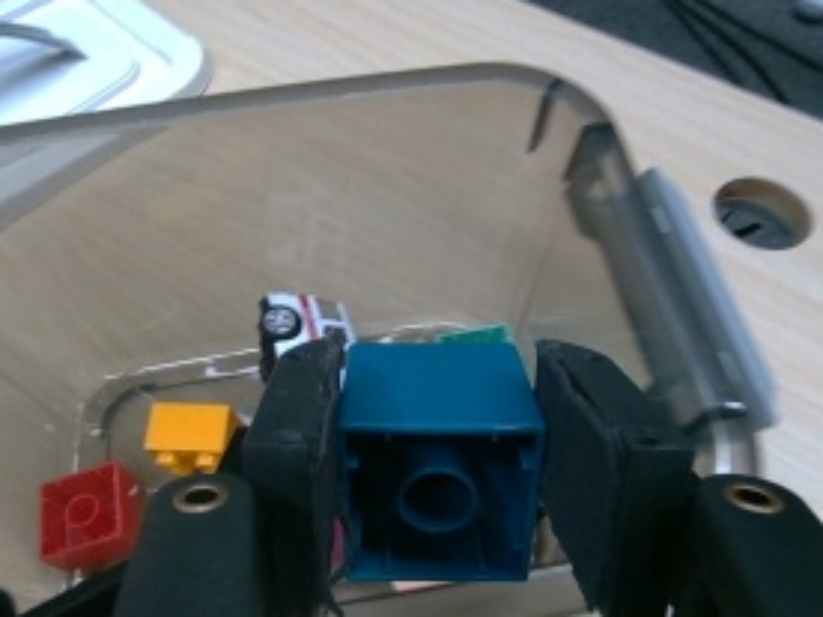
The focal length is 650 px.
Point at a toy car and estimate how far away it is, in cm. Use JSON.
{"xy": [302, 317], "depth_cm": 26.9}
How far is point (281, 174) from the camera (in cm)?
23.7
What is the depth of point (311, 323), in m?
0.27
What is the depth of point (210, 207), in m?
0.24
